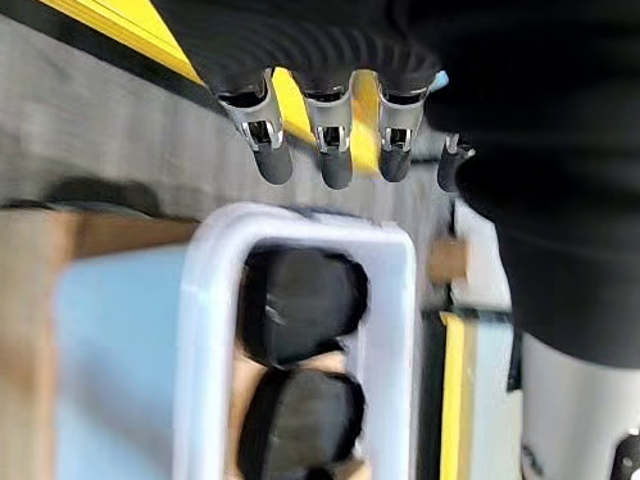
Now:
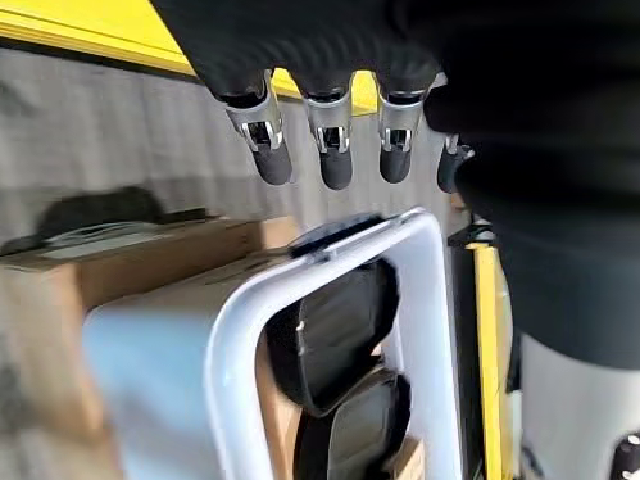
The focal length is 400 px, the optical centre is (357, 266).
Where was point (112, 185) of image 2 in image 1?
[124, 177]
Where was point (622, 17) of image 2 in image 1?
on the gripper
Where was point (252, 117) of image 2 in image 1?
on the gripper
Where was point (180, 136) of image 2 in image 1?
[192, 152]
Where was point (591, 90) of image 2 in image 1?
on the gripper
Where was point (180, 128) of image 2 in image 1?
[194, 146]
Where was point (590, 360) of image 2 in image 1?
on the gripper
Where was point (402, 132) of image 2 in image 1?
on the gripper
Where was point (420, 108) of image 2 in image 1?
on the gripper
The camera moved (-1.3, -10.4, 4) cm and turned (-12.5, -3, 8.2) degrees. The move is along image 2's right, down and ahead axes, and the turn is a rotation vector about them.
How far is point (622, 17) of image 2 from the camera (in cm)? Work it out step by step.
Same point in image 1: it moves with the camera, so can't triangulate
Depth: about 4.4 cm
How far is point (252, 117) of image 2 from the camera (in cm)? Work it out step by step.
Same point in image 1: it moves with the camera, so can't triangulate
Depth: about 13.4 cm
